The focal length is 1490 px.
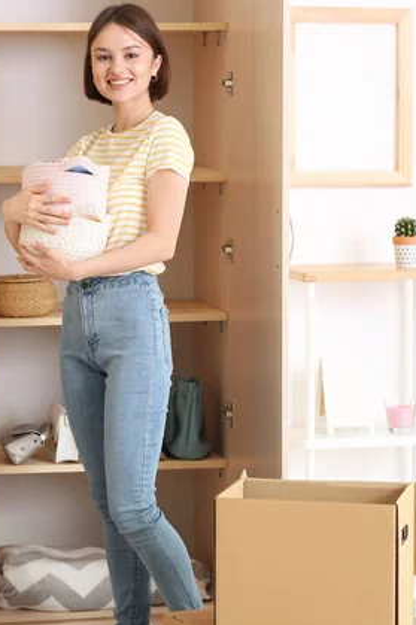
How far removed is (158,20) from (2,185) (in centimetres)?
66

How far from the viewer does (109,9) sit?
10.8 feet

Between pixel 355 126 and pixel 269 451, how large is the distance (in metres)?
0.99

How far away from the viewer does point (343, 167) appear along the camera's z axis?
159 inches

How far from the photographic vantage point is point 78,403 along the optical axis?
3.32 m

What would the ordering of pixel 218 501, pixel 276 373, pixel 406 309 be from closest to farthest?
pixel 218 501 → pixel 276 373 → pixel 406 309

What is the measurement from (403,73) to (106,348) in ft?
4.32

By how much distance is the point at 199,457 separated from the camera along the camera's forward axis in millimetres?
4028

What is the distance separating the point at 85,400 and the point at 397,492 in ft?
2.41

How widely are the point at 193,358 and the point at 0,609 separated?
3.11 ft

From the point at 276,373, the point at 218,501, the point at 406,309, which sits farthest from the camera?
the point at 406,309

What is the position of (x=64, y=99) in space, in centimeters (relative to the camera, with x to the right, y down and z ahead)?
(-41, -60, 423)

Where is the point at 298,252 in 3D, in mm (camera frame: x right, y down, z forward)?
(247, -162, 4039)

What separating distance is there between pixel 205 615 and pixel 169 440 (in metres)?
0.93

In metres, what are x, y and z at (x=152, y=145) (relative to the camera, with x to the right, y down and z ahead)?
(-0.12, -0.36, 3.21)

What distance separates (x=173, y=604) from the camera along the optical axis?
330cm

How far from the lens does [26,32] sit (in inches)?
151

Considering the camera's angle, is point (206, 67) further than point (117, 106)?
Yes

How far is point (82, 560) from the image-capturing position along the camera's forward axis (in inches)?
159

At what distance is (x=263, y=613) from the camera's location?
293 centimetres

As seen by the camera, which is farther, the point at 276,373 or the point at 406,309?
the point at 406,309

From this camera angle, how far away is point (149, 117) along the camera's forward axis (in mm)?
3300

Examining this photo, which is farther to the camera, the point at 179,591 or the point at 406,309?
the point at 406,309
